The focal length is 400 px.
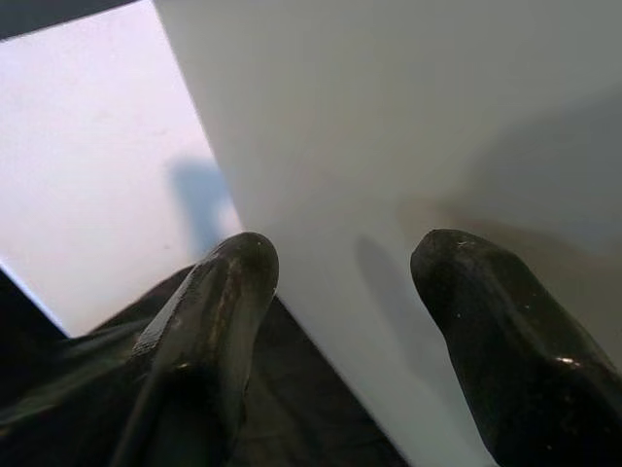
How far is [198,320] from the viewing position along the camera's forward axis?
0.064 m

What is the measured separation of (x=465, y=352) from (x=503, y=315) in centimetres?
1.6

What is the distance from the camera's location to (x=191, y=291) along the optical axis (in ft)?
0.228

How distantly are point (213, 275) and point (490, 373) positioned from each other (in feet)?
0.169

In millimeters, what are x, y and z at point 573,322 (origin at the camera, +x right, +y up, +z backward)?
(40, -14, -62)

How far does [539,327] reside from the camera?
0.199 feet

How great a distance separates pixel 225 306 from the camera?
0.068 m

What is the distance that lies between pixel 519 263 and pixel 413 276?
2.8 centimetres

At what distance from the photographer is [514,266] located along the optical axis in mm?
73

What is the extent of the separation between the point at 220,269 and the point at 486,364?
51 millimetres

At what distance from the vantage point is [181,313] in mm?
65

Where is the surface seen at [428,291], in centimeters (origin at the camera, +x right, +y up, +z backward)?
(2.6, -1.3, -9.2)

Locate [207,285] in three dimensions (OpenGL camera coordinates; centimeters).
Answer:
(-1.9, -0.9, -7.0)

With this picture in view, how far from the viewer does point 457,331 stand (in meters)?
0.080

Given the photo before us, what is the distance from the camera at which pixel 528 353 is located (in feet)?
0.196

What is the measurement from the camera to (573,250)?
0.278ft
